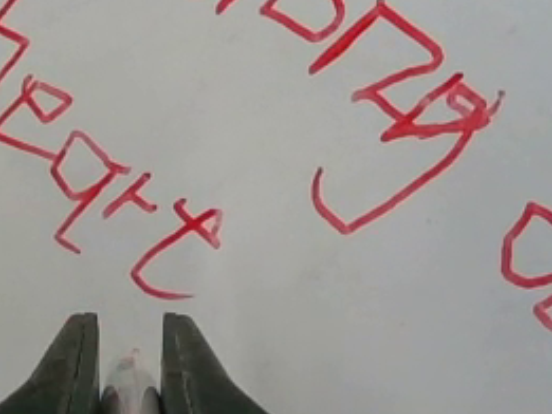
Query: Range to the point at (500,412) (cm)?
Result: ~23.3cm
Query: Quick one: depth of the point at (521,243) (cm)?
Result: ~22.6cm
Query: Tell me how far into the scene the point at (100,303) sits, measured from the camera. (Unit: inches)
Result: ~10.7in
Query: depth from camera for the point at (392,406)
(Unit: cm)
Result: ~24.3cm
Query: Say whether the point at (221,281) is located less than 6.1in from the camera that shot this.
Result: no
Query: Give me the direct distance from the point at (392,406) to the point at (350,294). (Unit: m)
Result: ~0.034m
